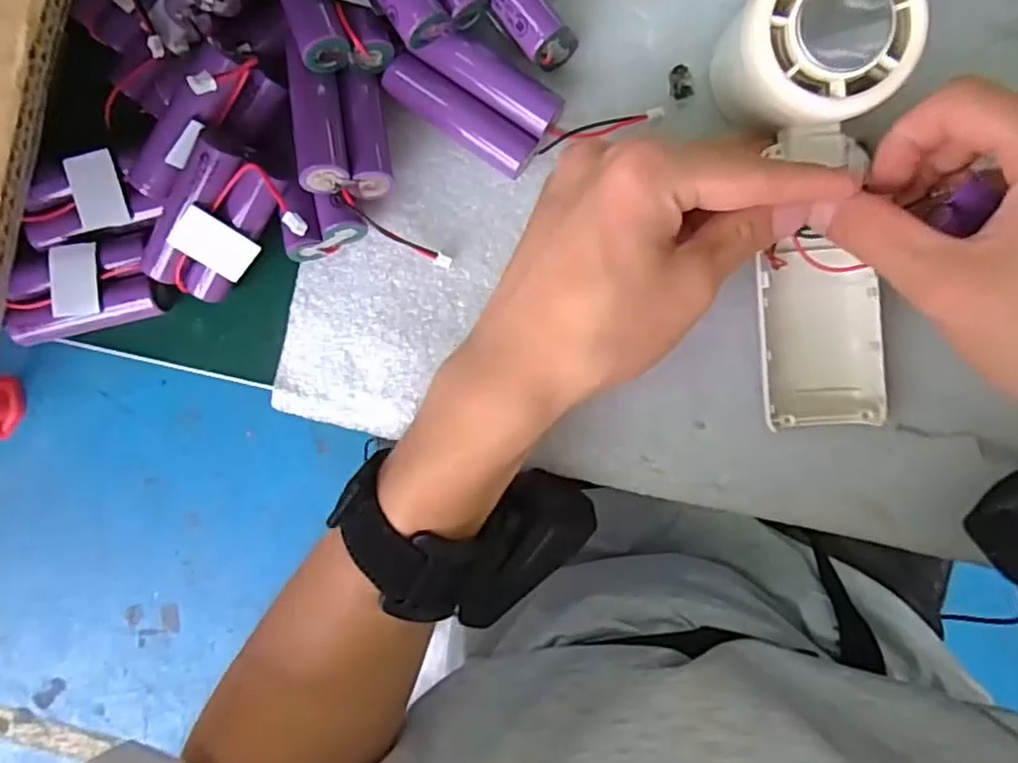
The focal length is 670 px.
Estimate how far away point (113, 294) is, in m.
0.278
